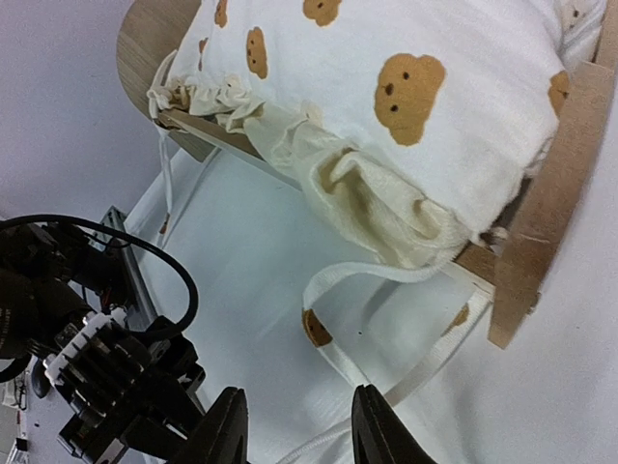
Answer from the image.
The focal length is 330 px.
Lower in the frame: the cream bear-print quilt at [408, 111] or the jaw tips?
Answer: the jaw tips
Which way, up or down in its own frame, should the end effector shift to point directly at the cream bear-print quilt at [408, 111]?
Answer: up
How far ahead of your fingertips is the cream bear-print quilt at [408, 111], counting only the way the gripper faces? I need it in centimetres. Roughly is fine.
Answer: 8
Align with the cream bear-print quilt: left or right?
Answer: right
